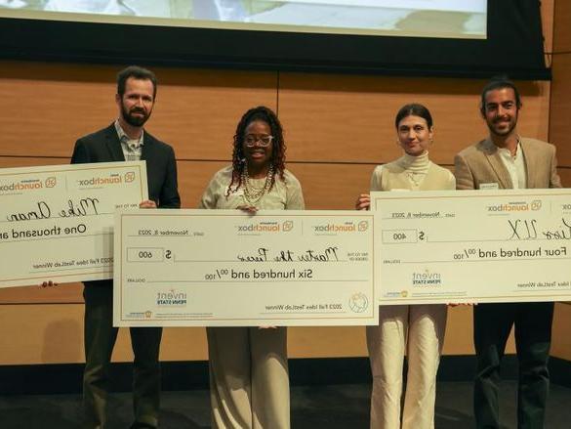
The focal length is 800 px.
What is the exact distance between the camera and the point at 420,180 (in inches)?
132

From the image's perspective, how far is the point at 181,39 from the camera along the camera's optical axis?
14.7ft

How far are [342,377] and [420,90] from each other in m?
1.80

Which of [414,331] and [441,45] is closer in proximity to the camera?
[414,331]

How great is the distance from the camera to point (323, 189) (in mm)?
4813

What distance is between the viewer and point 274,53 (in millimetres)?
4603

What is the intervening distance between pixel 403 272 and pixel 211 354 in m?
0.85

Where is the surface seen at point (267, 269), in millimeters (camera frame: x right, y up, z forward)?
(-69, -213, 3134)

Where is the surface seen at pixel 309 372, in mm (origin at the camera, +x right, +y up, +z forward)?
(146, -950, 4841)

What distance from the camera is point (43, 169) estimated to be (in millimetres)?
3147

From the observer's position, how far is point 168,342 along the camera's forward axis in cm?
466

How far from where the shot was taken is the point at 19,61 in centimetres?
433

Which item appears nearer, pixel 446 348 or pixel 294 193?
pixel 294 193

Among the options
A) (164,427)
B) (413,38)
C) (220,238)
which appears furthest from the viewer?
(413,38)

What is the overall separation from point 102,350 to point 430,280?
4.47ft

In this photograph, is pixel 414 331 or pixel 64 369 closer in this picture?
pixel 414 331

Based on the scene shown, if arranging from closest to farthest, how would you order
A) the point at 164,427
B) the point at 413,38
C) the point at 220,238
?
the point at 220,238 → the point at 164,427 → the point at 413,38

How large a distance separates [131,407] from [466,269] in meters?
2.01

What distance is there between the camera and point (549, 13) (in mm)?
5074

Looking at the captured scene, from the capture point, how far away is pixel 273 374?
3192 millimetres

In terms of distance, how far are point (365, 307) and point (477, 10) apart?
2459 mm

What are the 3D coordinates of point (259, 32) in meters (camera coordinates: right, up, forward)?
(-0.15, 1.03, 4.58)

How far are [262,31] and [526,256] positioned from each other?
2051 mm
